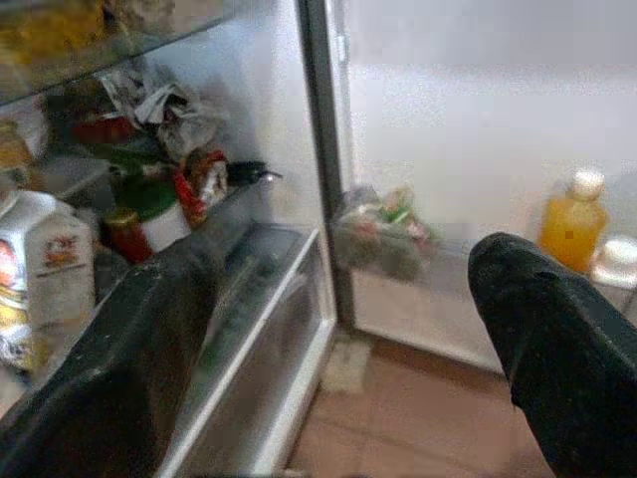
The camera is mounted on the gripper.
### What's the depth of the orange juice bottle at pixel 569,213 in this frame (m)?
roughly 0.476 m

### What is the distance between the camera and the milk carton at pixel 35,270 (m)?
roughly 0.371 m

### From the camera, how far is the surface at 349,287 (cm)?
roughly 84.2 cm

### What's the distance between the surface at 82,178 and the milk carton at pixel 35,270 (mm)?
roughly 141 mm

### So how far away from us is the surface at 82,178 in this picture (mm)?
roughly 470 mm

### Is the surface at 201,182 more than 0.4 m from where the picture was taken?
yes

